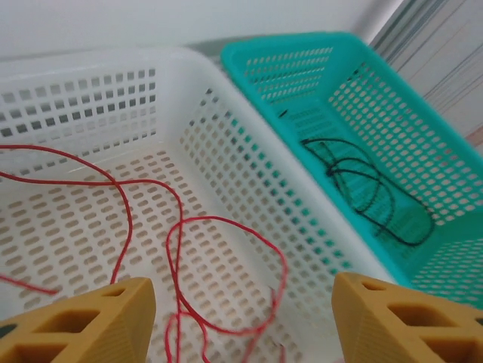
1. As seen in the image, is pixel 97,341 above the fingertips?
no
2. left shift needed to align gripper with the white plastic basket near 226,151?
yes
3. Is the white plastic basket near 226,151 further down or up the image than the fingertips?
up
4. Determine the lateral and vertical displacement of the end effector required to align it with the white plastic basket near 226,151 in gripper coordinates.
left by 14 mm, down by 31 mm
